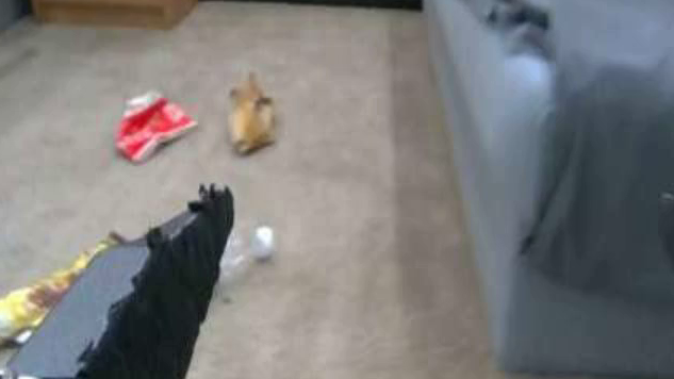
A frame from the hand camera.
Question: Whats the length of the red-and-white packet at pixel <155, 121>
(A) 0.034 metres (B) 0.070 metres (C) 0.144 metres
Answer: (C)

